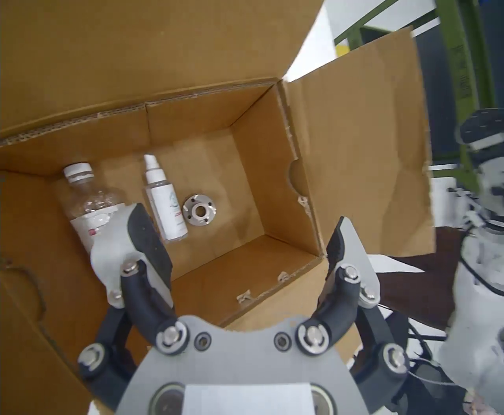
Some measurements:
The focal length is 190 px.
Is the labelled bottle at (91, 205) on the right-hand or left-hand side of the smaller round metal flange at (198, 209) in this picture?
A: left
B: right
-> A
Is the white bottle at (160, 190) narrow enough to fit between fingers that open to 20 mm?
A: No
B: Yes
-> A
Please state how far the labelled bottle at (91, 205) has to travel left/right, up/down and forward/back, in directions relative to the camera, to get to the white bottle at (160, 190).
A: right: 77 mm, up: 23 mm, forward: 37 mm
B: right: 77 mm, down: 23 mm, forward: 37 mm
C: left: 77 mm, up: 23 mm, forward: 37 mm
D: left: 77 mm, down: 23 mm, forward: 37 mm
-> A
